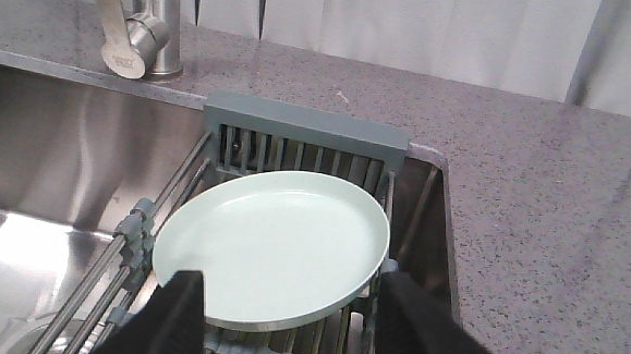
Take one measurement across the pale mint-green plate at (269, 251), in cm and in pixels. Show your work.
Actual size ≈ 17.5 cm
Edges: (153, 251), (387, 251)
Apparent size = 387 - 153 = 234 px
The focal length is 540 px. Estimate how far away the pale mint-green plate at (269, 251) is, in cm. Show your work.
Distance from the camera = focal length × actual size / apparent size = 540 × 17.5 / 234 = 40.4 cm
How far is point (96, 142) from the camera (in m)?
0.56
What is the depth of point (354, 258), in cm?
41.1
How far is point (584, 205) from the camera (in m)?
0.45
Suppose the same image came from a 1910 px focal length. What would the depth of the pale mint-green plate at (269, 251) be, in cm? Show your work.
Distance from the camera = focal length × actual size / apparent size = 1910 × 17.5 / 234 = 142.8 cm
